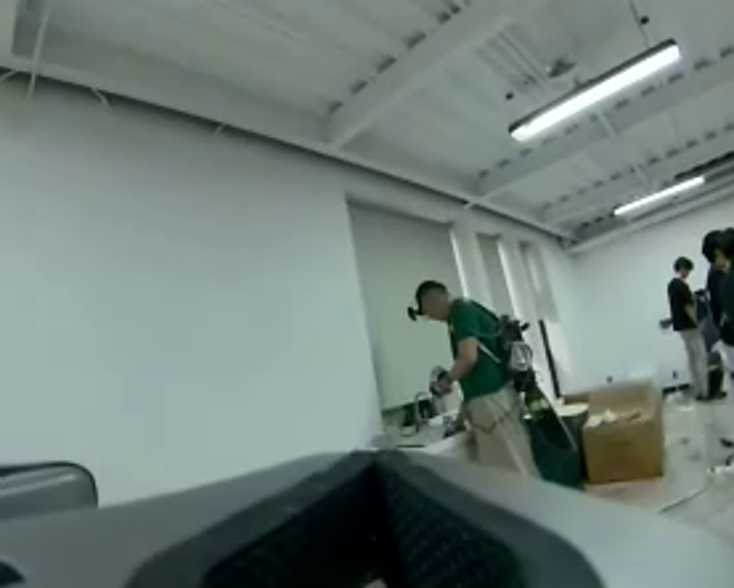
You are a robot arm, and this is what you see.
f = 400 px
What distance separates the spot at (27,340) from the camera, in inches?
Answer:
Around 52.3 inches
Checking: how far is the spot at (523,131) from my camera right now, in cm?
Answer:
Around 235.0 centimetres
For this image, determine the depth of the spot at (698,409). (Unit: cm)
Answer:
Around 359.1 centimetres
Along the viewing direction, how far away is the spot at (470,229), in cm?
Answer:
Around 390.5 centimetres
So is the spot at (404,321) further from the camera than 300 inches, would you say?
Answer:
No
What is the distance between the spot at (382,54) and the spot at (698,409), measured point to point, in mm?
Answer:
Around 4704 millimetres
